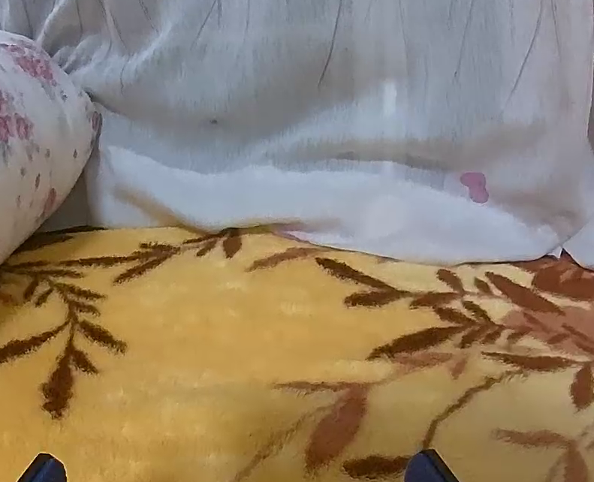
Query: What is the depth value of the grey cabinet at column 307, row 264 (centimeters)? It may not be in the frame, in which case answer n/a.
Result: n/a
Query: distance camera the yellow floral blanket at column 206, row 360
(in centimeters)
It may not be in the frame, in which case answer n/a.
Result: approximately 27.4 cm
